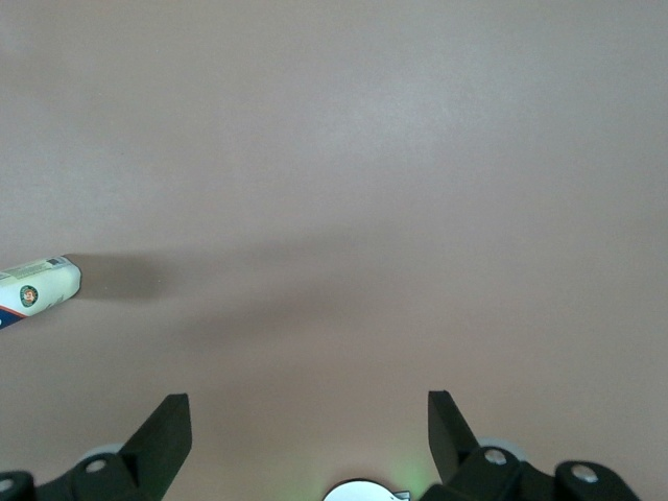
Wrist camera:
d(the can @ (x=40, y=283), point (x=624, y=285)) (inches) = 34.1
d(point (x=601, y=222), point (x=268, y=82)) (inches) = 21.4
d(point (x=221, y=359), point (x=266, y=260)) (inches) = 7.5
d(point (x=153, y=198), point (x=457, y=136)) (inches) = 18.5
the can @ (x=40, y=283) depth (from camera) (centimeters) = 55.0
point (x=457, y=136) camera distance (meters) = 0.593
